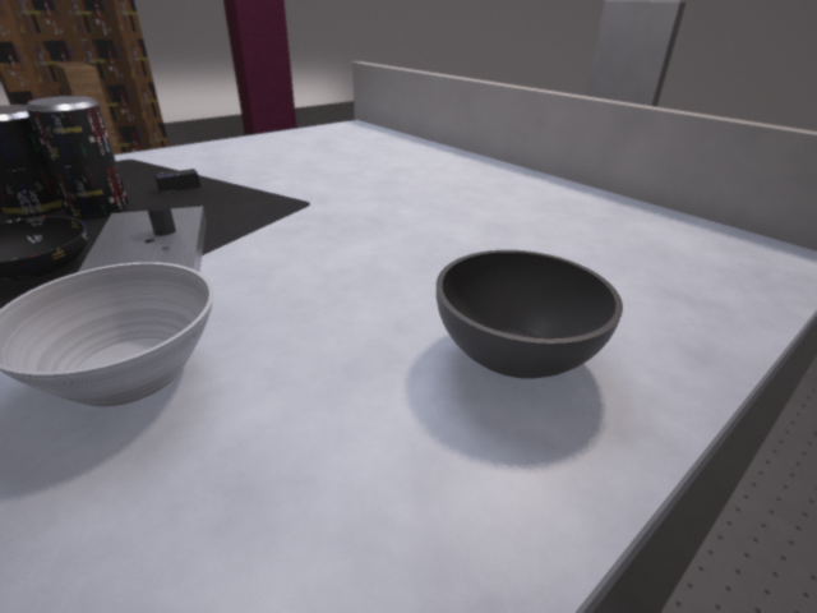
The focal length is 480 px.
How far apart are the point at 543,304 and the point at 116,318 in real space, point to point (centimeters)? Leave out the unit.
32.1
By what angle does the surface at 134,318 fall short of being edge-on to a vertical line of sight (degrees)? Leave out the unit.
34
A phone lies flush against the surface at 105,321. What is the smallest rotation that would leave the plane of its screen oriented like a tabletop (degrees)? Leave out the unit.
57
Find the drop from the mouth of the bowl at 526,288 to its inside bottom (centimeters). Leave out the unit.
5.2
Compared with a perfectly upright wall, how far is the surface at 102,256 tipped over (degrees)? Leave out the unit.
90
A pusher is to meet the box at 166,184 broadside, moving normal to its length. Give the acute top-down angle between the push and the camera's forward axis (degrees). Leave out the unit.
34
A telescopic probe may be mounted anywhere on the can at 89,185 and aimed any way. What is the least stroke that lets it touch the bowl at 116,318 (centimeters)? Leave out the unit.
24.7
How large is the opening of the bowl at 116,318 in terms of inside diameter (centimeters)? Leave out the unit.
12.3
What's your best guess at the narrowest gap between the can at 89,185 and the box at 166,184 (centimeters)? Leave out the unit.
4.4
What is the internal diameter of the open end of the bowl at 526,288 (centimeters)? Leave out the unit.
11.5
